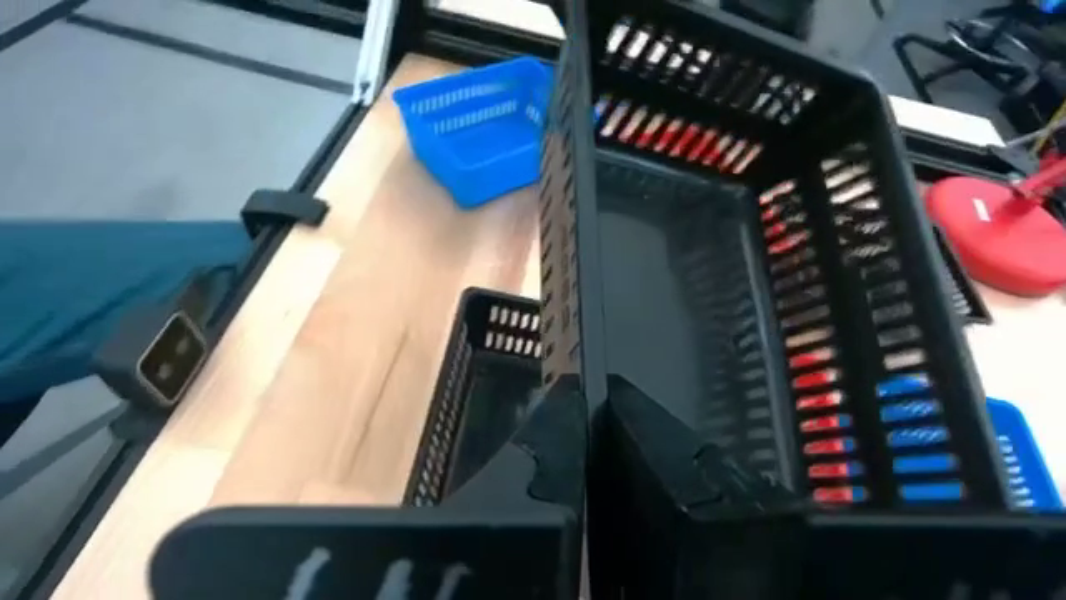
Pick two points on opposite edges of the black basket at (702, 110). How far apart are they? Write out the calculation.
Real size ≈ 13.5 cm
Edge pixels: (772, 34), (772, 472)
Apparent size = 472 - 34 = 438 px
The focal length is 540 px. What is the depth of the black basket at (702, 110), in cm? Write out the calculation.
Distance = focal length * real size / apparent size = 540 * 13.5 / 438 = 16.6 cm
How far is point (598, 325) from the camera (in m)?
0.10
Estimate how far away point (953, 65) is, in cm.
270.9
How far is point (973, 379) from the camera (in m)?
0.13
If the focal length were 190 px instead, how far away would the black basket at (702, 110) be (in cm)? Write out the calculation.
Distance = focal length * real size / apparent size = 190 * 13.5 / 438 = 5.9 cm
